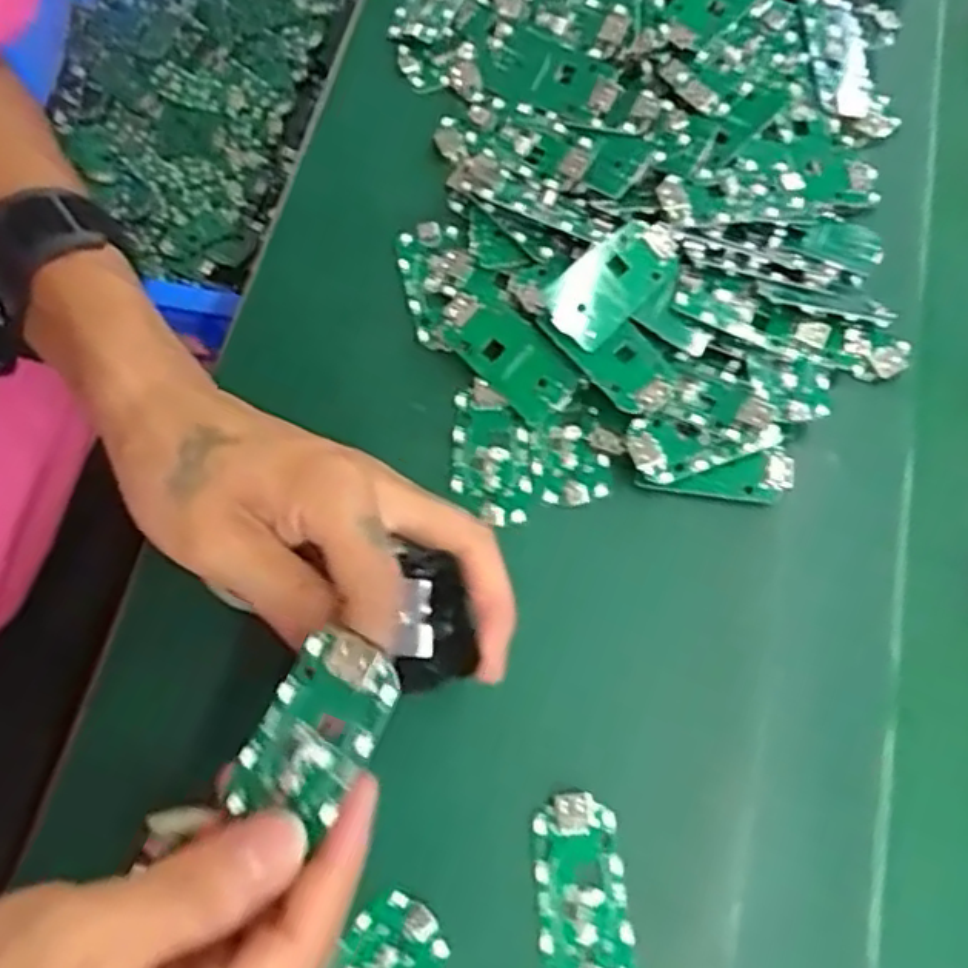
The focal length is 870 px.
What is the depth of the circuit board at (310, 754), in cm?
24.1
